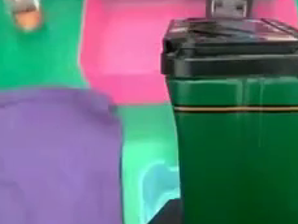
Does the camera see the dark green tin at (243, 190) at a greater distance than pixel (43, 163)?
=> no
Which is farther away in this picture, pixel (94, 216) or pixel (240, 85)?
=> Pixel (94, 216) sits farther back.
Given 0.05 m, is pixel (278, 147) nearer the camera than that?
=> no
